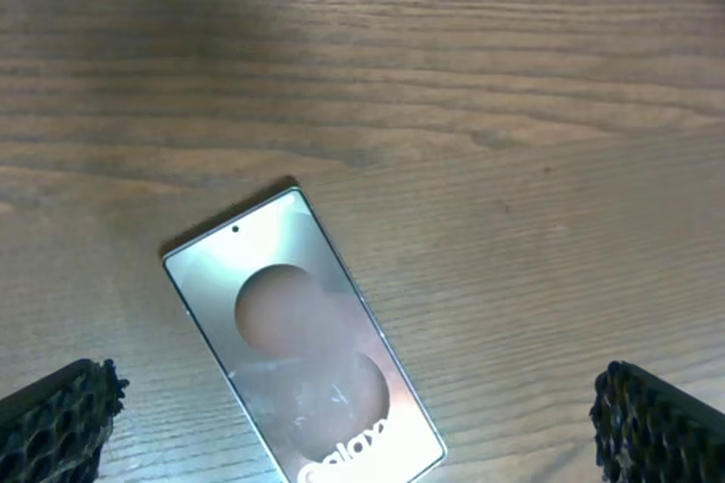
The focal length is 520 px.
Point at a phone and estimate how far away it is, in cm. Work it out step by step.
Location: (269, 294)
Edge pixels: (236, 397), (376, 319)
Size in the image = sqrt((376 - 236)**2 + (397 - 319)**2) = 160 px
Actual size ~ 8.0 cm
Depth = focal length * actual size / size in the image = 520 * 8.0 / 160 = 26.0 cm
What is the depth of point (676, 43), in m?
0.362
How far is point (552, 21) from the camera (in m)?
0.333
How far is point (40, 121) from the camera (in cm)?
24.0
